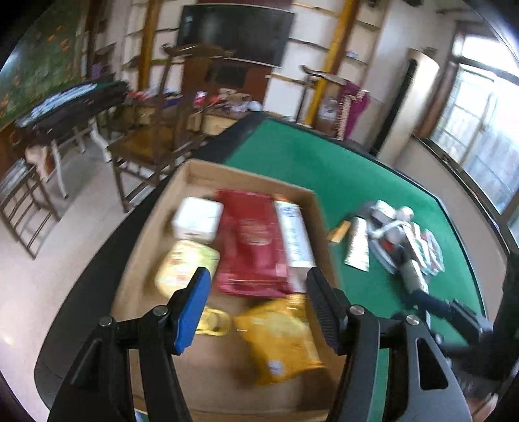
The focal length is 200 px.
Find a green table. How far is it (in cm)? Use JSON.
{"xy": [324, 169], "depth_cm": 46.5}
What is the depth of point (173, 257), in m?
0.185
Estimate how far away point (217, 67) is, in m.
0.744
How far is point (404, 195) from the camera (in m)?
0.512
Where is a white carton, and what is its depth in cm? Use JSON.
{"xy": [198, 217], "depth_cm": 22.3}
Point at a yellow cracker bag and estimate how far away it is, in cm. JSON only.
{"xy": [282, 338], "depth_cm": 14.5}
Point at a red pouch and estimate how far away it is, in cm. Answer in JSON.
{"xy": [253, 246], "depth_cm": 21.2}
